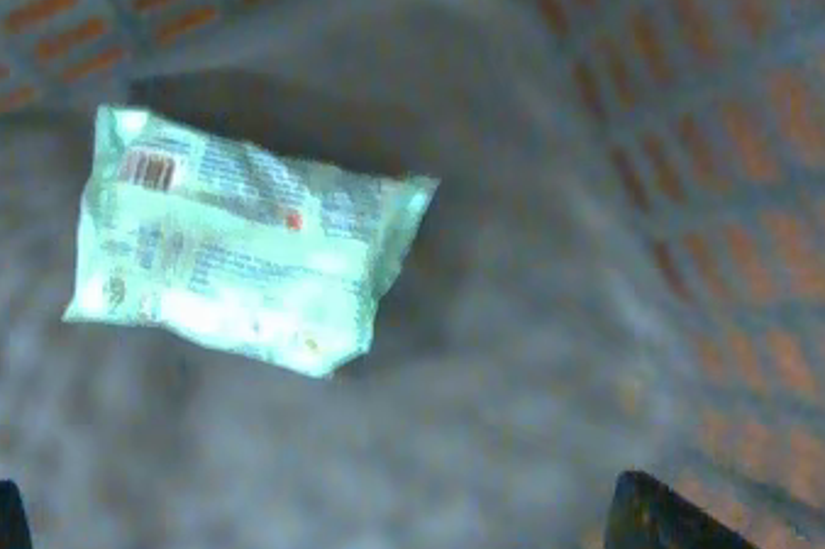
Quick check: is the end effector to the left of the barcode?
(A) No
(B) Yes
A
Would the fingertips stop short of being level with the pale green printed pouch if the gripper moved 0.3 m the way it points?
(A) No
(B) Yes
A
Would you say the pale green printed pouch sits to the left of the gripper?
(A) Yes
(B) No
A
